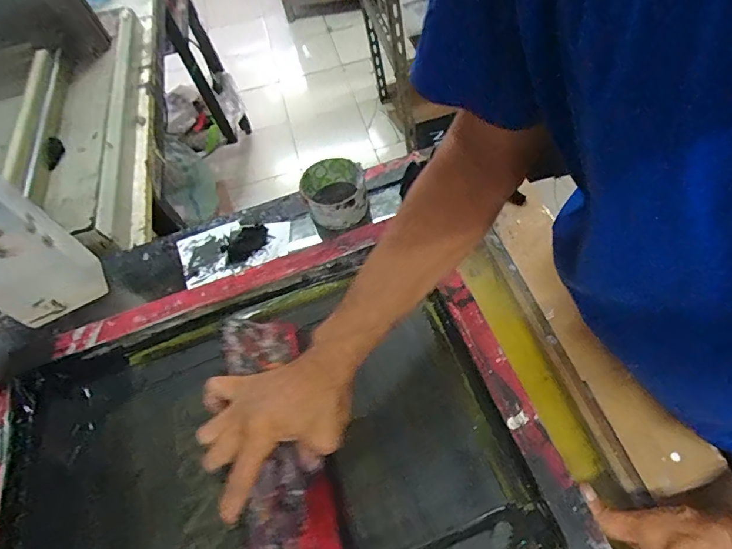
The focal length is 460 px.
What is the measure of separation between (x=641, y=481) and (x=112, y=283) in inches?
24.40

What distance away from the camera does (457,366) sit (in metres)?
0.466

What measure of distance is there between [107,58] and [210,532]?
2.714 ft

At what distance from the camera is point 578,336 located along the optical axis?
47.1cm

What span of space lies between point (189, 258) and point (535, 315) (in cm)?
42.9

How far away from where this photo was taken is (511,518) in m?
0.389

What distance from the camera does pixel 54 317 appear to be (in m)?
0.576

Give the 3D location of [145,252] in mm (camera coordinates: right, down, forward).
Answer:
(-279, -28, 615)

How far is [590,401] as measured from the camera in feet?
1.452

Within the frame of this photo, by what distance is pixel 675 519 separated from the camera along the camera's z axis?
338 mm

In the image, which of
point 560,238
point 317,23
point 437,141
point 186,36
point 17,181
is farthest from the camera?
point 317,23

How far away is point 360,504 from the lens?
0.423 meters

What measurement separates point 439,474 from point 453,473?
0.013 m

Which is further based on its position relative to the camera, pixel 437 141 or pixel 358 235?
pixel 437 141

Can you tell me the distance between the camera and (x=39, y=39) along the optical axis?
85.3 centimetres

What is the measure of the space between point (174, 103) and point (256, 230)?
1166mm

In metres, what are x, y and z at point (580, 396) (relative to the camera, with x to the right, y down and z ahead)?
(0.219, 0.124, 0.448)

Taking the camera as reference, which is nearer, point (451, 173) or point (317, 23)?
point (451, 173)

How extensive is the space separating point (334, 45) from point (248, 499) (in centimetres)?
210.4

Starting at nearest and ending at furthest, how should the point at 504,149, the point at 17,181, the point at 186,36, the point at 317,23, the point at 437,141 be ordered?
1. the point at 504,149
2. the point at 17,181
3. the point at 186,36
4. the point at 437,141
5. the point at 317,23

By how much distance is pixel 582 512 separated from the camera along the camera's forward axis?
1.167ft

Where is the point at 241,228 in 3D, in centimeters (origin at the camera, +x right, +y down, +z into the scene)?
(-15.9, -5.9, 61.6)

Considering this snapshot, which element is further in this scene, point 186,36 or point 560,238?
point 186,36
